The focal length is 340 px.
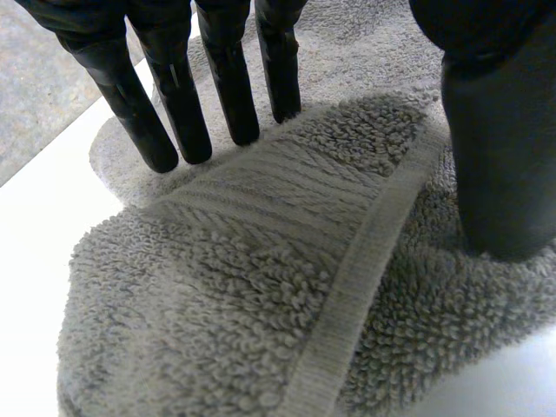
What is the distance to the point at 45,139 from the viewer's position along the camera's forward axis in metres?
0.533

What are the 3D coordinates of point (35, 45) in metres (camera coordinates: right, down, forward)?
(-0.357, -0.243, 0.495)

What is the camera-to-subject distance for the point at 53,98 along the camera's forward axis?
52.6 cm

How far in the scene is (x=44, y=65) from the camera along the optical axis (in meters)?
0.508

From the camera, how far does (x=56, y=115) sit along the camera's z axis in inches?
21.02

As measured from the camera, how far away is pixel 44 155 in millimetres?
497

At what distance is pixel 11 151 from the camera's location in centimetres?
51.0

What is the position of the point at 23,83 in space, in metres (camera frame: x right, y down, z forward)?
(-0.376, -0.188, 0.498)

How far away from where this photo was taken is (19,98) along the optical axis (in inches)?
19.67

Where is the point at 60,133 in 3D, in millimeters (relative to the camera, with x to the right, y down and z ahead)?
(-351, -126, 544)

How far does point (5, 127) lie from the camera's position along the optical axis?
498 mm

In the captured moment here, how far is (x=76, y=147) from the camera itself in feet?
1.505
